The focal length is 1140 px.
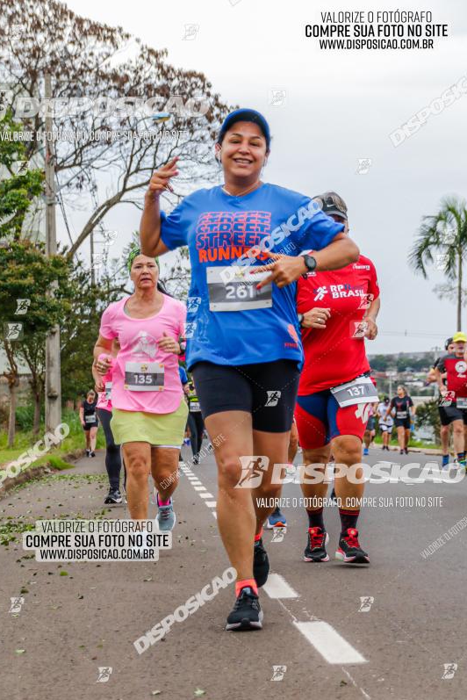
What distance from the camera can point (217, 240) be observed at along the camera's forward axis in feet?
17.3

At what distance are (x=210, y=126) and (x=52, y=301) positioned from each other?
7.91 m

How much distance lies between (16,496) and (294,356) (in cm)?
877

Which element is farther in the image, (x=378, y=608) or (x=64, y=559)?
(x=64, y=559)

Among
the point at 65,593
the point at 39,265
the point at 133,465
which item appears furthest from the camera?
the point at 39,265

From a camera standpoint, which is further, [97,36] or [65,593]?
[97,36]

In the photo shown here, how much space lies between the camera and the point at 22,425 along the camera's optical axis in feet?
140

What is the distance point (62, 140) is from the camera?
3071cm

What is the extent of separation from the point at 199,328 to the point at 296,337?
18.5 inches

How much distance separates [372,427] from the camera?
30.0 meters

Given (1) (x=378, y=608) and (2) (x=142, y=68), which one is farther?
(2) (x=142, y=68)

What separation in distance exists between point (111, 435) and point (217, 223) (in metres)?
6.50

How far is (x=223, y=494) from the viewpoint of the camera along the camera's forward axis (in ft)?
17.2

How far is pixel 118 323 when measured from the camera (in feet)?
26.8

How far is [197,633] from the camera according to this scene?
4972 mm

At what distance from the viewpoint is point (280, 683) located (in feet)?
13.2

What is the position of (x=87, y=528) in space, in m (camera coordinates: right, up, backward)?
(-1.13, -1.37, -8.76)

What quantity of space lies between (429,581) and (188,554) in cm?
204

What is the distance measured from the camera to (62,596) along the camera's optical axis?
6097 mm

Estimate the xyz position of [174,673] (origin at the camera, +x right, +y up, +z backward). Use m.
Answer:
(-0.22, -1.20, -4.23)

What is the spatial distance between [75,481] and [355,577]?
1020 centimetres

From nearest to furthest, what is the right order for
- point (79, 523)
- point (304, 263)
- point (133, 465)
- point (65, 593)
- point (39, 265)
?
1. point (304, 263)
2. point (65, 593)
3. point (133, 465)
4. point (79, 523)
5. point (39, 265)

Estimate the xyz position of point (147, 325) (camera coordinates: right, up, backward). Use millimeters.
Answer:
(-614, 175, -8072)
